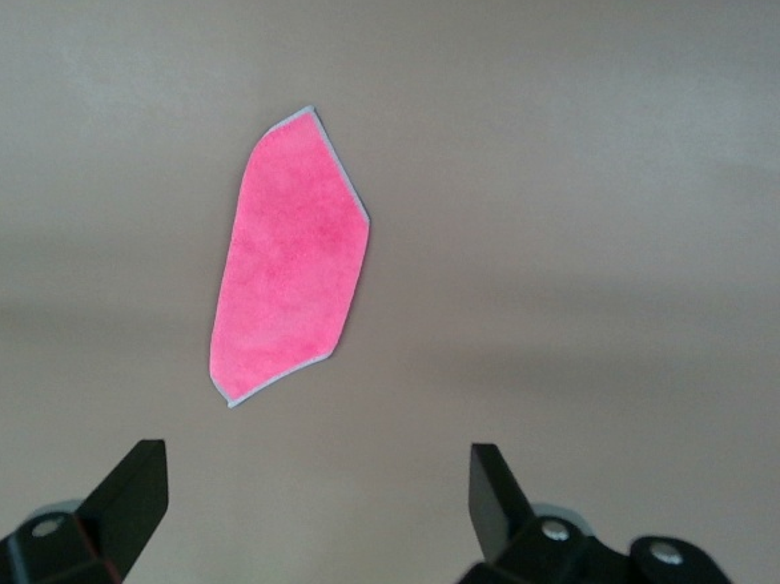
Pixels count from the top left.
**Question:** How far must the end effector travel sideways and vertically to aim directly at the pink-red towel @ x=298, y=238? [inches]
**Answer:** The offset is 2 inches to the left and 2 inches up.

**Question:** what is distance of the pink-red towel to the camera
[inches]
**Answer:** I'd say 21 inches.

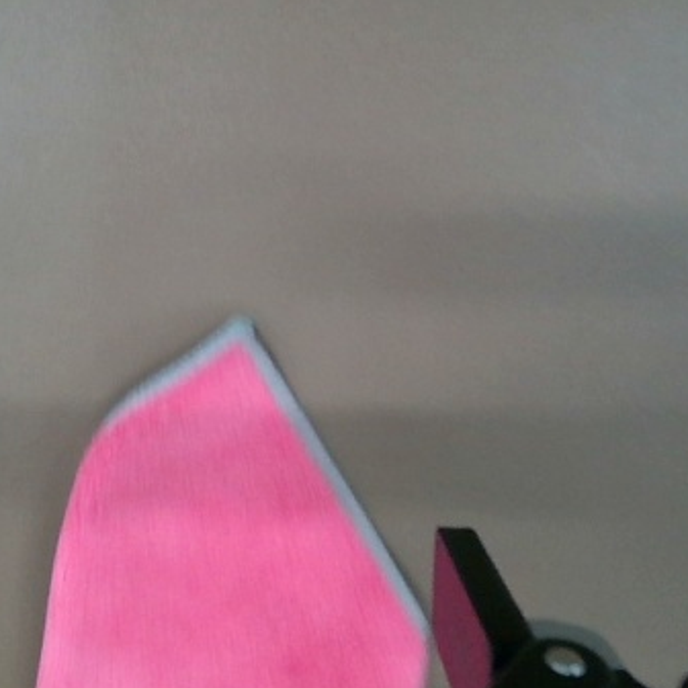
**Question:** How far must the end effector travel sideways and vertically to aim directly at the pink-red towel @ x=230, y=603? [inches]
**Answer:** The offset is 0 inches to the right and 3 inches down.

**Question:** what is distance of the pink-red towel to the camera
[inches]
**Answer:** I'd say 11 inches.

